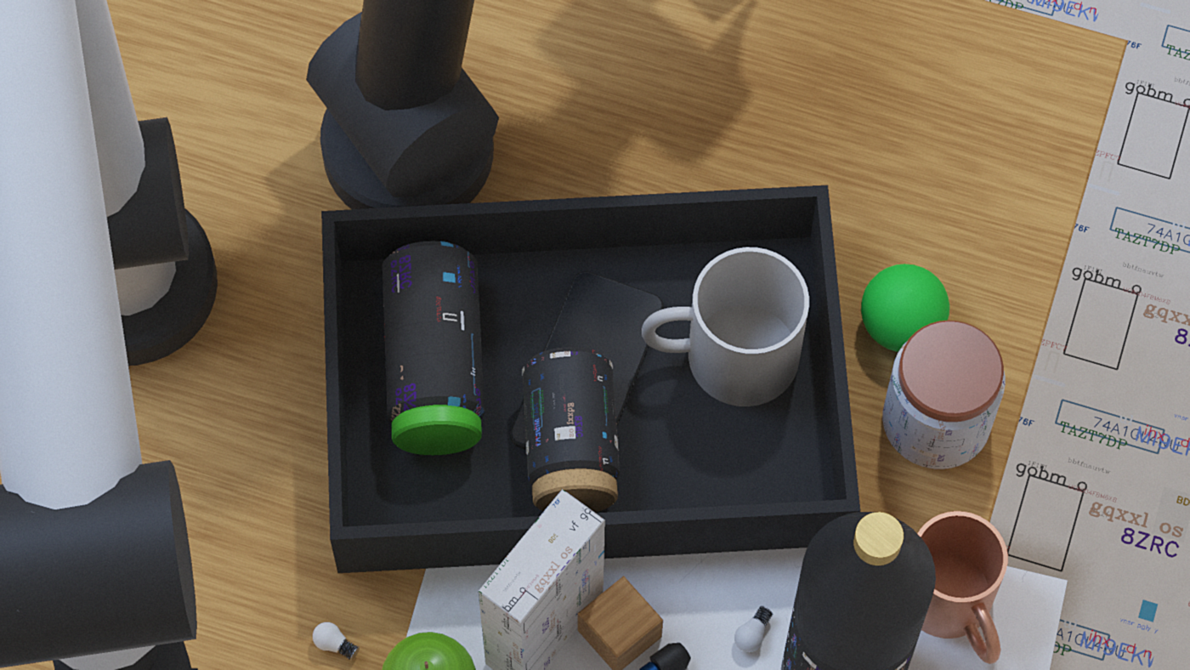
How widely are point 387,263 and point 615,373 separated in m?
0.191

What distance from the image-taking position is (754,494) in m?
2.249

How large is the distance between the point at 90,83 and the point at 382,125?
0.292 meters

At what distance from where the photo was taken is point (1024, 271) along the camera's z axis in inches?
91.64

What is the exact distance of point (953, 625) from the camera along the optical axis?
7.150 ft

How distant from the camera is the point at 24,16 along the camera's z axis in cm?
170.1

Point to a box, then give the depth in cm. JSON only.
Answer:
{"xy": [542, 587], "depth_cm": 204.6}

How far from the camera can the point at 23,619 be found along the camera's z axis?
1.676 metres

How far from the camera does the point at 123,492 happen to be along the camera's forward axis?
1691 millimetres

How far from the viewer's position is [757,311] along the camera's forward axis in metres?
2.303

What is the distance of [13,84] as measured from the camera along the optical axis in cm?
169.7

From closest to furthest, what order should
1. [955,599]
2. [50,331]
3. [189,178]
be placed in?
[50,331] < [955,599] < [189,178]

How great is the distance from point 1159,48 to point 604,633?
1307mm

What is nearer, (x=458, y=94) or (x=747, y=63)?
(x=458, y=94)

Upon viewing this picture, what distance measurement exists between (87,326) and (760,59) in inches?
33.18

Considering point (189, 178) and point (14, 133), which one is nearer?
point (14, 133)

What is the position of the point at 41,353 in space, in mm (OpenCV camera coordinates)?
(-309, 10, 1689)

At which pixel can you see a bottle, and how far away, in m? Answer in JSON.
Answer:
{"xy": [860, 596], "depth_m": 1.943}

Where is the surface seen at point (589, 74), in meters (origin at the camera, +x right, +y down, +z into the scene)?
(-0.004, -0.206, 2.394)
